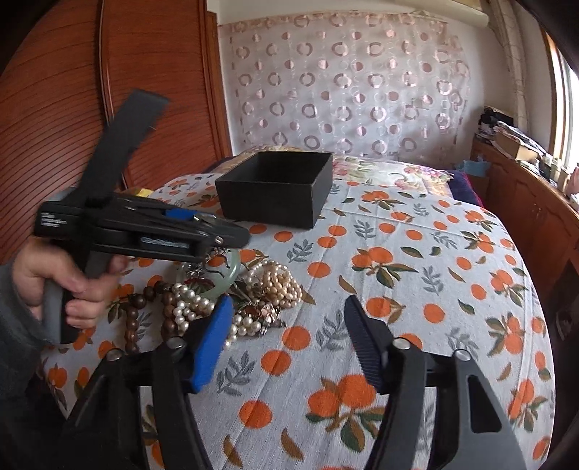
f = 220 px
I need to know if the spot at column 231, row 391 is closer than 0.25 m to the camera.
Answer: Yep
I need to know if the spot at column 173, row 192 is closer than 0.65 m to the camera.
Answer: Yep
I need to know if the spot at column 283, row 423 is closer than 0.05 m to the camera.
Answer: Nope
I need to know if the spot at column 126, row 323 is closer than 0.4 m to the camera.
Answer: Yep
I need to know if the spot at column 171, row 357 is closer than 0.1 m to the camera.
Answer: Yep
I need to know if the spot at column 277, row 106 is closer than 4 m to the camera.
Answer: Yep
